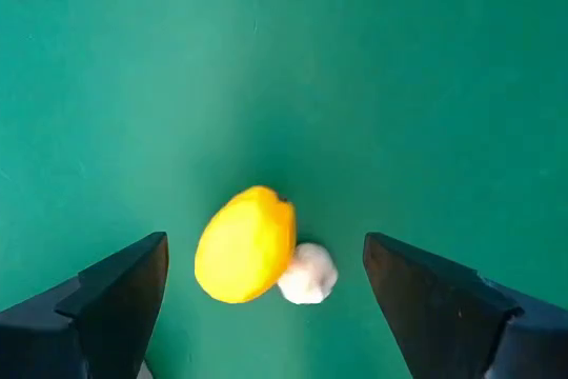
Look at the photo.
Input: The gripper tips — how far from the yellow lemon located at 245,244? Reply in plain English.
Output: Distance from the fingertips to the yellow lemon located at 245,244: 0.068 meters.
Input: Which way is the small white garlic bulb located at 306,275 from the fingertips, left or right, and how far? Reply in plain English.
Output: The lateral shift required before the jaws line up with the small white garlic bulb located at 306,275 is 0.028 meters to the right.
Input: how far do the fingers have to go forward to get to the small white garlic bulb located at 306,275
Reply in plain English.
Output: Along the tool axis, the small white garlic bulb located at 306,275 sits beyond the tool tip by 0.070 meters.
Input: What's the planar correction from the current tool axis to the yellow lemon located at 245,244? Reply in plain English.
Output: To center the yellow lemon located at 245,244 on the tool axis, the gripper moves 0.007 meters to the left and 0.030 meters down.
